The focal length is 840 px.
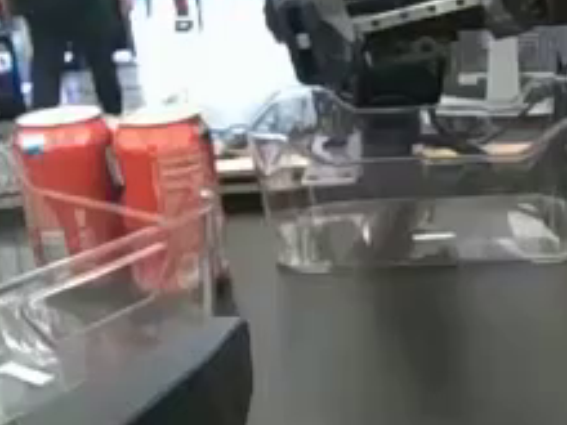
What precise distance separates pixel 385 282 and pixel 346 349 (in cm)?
9.7

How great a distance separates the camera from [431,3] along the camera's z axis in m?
0.560

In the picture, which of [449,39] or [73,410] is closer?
[73,410]

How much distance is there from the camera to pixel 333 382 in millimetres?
468

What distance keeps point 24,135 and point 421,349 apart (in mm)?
296

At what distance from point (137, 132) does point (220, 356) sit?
0.476 metres

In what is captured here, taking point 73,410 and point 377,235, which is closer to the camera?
point 73,410

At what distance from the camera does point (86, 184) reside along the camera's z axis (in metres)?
0.584

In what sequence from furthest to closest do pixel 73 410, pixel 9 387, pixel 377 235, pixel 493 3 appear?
pixel 377 235, pixel 493 3, pixel 9 387, pixel 73 410

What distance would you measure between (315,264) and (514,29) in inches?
8.75

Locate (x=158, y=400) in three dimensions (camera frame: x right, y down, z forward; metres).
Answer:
(-0.011, 0.018, 0.084)

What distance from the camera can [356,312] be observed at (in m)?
0.544

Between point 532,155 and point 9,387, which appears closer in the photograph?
point 9,387

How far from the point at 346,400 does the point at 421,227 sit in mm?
189

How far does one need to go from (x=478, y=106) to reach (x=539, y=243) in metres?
0.111

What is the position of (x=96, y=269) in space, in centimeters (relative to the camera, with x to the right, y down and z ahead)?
(-8.3, 2.6, 41.4)

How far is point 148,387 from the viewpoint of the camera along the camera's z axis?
86mm

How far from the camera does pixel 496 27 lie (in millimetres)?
544

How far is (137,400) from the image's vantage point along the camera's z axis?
8.3 cm

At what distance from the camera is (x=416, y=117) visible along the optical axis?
1.981 feet

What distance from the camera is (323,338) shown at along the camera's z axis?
52.0cm

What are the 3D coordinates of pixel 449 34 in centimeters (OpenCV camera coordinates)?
(11.6, -12.3, 56.9)

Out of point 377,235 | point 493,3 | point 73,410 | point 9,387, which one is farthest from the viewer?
point 377,235
